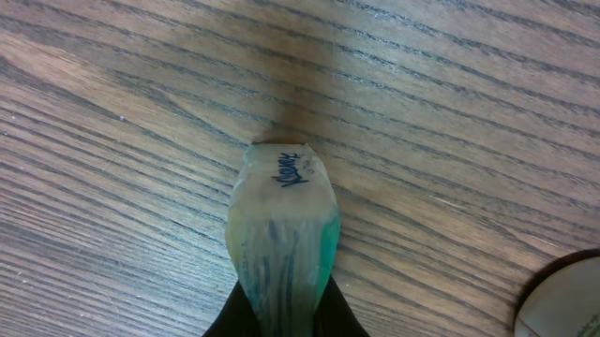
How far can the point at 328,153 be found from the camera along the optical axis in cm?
10.9

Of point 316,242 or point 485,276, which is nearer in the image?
point 316,242

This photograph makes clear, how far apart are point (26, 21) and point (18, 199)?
0.066 metres

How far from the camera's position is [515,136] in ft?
0.352

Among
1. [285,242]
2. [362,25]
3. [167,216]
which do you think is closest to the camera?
[285,242]

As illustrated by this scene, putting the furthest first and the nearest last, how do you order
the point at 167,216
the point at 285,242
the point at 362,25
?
the point at 167,216 > the point at 362,25 > the point at 285,242

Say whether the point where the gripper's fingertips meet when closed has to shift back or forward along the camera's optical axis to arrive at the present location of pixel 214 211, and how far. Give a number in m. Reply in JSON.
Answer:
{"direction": "forward", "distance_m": 0.022}

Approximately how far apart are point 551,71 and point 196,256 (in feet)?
0.475

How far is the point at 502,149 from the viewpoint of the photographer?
109mm

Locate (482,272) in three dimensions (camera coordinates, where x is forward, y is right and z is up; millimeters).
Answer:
(123, 76, -43)

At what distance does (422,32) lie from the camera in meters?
0.098

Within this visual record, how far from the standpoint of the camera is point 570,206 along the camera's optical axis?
11.5 cm

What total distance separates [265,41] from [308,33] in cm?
1.4

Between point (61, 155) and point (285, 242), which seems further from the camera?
point (61, 155)

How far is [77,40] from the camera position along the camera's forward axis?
100mm

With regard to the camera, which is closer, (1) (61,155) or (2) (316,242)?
(2) (316,242)

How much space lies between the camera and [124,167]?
11.2 cm

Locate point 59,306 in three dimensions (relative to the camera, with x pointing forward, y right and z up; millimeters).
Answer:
(130, -103, -60)

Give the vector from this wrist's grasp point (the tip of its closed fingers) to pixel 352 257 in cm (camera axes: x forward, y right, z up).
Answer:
(2.7, 2.2, -0.2)

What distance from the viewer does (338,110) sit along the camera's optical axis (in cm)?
10.5

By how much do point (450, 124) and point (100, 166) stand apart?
12.8 centimetres

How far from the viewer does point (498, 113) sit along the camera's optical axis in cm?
10.5

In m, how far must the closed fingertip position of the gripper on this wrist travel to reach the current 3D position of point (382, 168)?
0.049

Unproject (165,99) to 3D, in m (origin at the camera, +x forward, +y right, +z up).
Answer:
(0.105, -0.046, 0.023)

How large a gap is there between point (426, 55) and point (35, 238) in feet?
0.535

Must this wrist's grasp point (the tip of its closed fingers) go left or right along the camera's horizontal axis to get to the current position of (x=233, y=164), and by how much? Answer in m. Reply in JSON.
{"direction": "left", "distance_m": 0.023}

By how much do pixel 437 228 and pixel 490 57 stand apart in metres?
0.064
